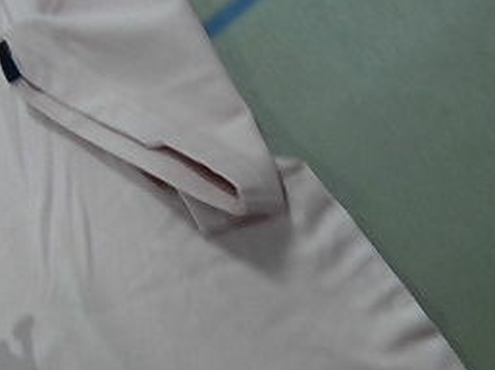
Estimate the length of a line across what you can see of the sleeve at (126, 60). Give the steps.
Physical size ≈ 9.1 cm
Endpoints: (38, 110), (197, 21)
Size in pixels = √((197 - 38)² + (110 - 21)²) = 182 px
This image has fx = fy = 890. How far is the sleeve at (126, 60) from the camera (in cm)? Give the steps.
Depth = focal length · physical size / size in pixels = 890 · 9.1 / 182 = 44.5 cm
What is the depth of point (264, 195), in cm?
38.9
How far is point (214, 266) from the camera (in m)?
0.39
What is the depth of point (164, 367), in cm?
38.2
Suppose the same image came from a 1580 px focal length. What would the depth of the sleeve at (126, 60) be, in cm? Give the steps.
Depth = focal length · physical size / size in pixels = 1580 · 9.1 / 182 = 79.0 cm
